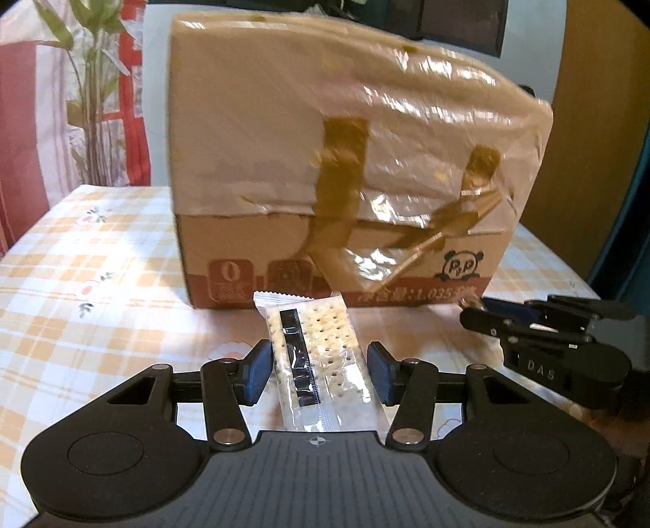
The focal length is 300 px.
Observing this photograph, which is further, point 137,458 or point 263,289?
point 263,289

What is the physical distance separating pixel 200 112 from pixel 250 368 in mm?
142

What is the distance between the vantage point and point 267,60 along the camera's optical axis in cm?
13.5

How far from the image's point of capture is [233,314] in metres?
0.244

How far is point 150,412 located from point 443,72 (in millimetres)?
218

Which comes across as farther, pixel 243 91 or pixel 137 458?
pixel 243 91

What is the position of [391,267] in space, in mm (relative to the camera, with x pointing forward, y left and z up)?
(183, -45, 4)

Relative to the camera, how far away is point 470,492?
39 millimetres

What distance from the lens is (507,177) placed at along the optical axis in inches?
7.96

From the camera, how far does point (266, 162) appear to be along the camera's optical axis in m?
0.174

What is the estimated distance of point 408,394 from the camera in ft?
0.253

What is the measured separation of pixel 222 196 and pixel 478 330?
0.687 feet

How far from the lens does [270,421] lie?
17.5 cm

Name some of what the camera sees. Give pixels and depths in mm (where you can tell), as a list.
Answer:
- potted plant [94,101]: 425 mm
- clear-wrapped cracker packet [320,361]
- orange-checked floral cloth [81,284]: 240 mm
- tall cardboard box [345,182]: 189 mm

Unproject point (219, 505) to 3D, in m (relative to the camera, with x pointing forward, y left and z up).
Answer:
(0.039, 0.017, -0.040)

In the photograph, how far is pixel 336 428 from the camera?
121mm

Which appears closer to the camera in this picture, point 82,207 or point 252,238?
point 252,238

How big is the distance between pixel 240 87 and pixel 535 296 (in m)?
0.391
